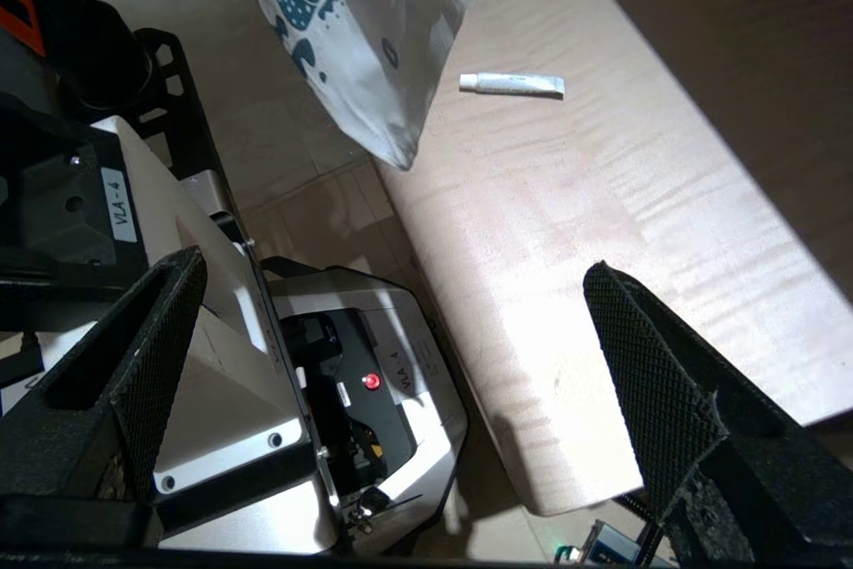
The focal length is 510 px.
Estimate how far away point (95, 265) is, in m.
0.220
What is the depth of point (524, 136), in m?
0.369
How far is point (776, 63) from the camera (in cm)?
35.5
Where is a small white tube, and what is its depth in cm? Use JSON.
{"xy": [497, 84], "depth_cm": 37.6}
